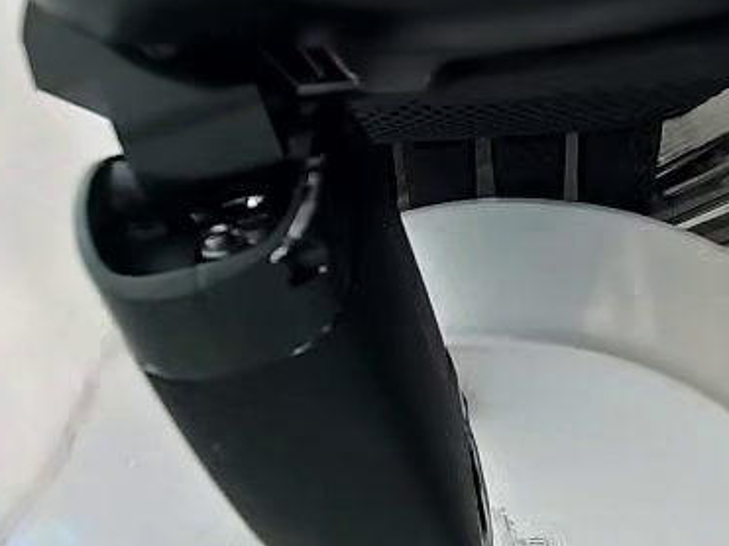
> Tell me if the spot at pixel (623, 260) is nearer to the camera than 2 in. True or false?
false
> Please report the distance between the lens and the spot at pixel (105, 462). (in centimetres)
That's 41.9 cm.
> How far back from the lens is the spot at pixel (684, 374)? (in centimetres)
About 11.9 cm.
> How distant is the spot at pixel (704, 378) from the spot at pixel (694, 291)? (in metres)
That's roughly 0.019 m.
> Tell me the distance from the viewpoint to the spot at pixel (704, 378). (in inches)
4.7 in or so.
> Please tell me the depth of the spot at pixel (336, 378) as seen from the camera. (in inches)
I'd say 2.4 in.
